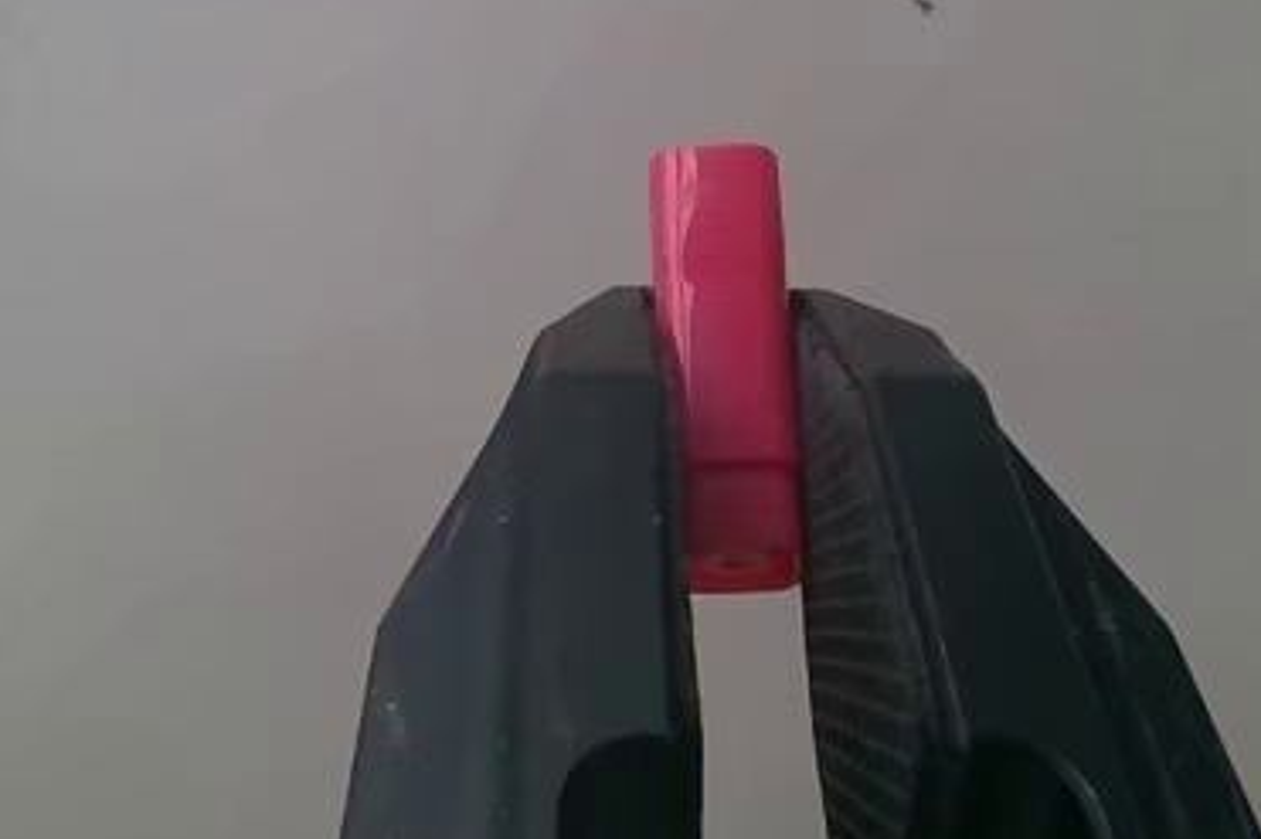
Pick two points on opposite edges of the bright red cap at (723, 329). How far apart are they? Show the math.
Real span ≈ 3.1 cm
Edges: (709, 148), (745, 588)
Span in the image = √((745 - 709)² + (588 - 148)²) = 441 px
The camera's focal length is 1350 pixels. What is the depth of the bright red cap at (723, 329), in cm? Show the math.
Distance = focal length · real span / span in the image = 1350 · 3.1 / 441 = 9.5 cm
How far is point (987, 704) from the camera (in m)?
0.06
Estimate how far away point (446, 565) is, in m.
0.07
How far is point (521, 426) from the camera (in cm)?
7.7
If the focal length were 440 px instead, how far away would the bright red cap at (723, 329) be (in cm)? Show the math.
Distance = focal length · real span / span in the image = 440 · 3.1 / 441 = 3.1 cm
